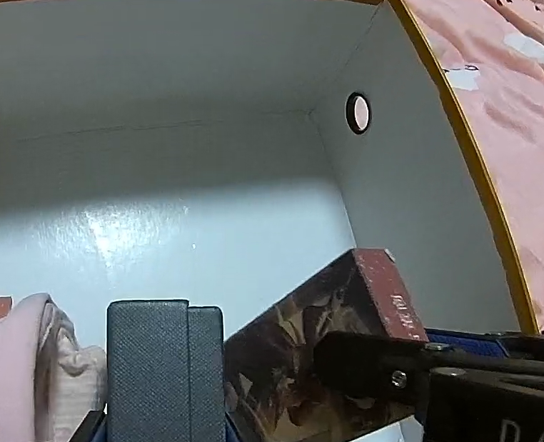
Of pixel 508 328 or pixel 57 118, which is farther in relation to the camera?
pixel 57 118

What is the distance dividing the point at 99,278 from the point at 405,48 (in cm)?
18.9

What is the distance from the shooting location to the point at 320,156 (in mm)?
328

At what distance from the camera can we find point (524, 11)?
0.73 metres

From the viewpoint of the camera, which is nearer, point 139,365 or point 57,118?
point 139,365

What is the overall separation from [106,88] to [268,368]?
0.16 metres

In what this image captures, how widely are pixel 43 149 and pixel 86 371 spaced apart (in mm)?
154

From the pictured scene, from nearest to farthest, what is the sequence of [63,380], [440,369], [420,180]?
1. [440,369]
2. [63,380]
3. [420,180]

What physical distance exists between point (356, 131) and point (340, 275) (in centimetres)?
14.1

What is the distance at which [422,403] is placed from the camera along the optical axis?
0.12 m

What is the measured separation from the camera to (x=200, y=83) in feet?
0.92

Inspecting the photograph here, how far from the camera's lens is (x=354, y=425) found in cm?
15.7

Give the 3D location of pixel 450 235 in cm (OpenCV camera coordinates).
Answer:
(8.2, 0.5, 23.4)

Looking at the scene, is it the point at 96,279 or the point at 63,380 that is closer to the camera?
the point at 63,380

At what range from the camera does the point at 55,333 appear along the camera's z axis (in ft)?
0.52

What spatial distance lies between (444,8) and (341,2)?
1.627ft

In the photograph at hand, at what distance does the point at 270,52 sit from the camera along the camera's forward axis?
0.888 ft

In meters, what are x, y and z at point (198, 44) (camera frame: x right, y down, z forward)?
(-0.033, -0.087, 0.250)

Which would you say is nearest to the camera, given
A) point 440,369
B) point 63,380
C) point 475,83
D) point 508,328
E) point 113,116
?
point 440,369

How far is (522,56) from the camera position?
63.7 centimetres

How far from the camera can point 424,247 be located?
253mm

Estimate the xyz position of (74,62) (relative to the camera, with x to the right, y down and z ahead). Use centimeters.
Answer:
(-9.0, -7.8, 23.4)

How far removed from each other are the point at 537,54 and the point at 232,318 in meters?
0.62
